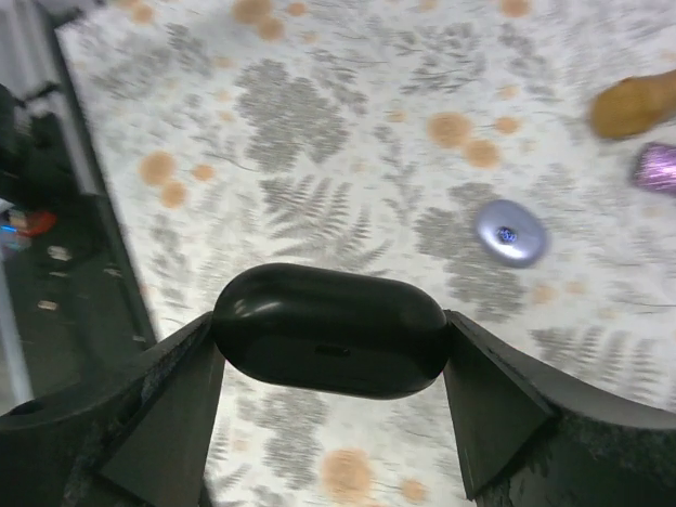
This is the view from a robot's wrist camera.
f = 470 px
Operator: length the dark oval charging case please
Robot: 6.3 cm
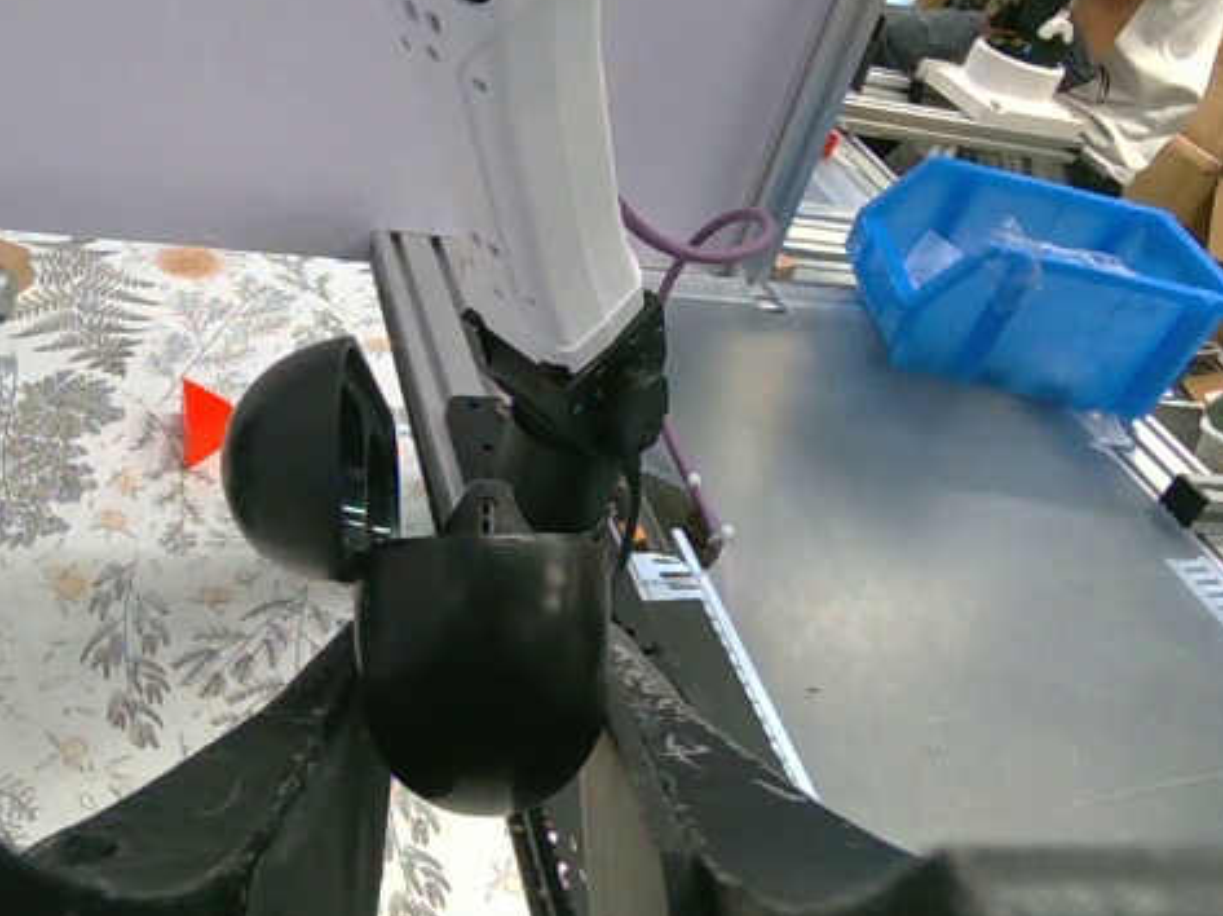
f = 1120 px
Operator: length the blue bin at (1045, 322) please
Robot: 26.3 cm
